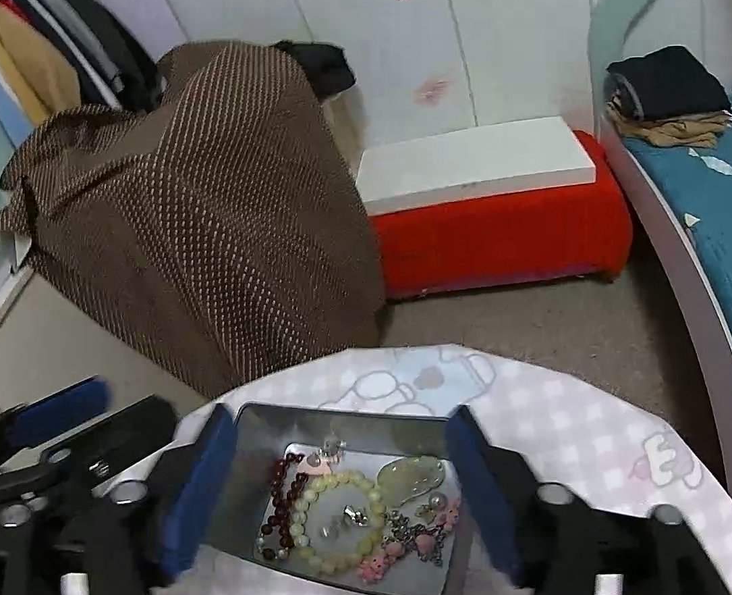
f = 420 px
Distance to pixel (523, 200) exceeds distance to pixel (110, 510) by how much?
a. 87.2 cm
b. 170.1 cm
a
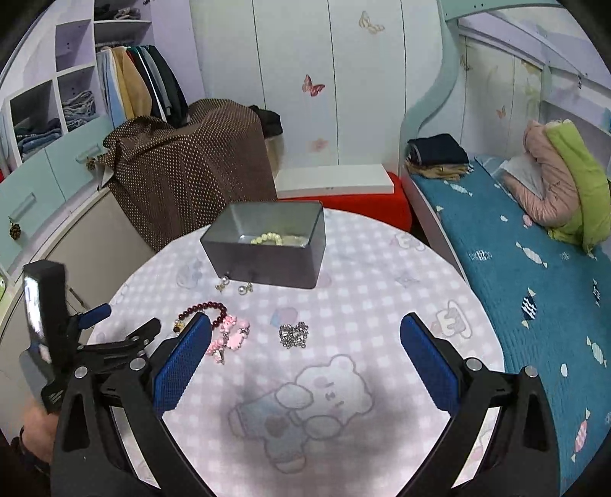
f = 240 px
Distance to pixel (276, 361) exceeds distance to pixel (127, 345) by how much?
a. 11.4 cm
b. 7.0 cm
b
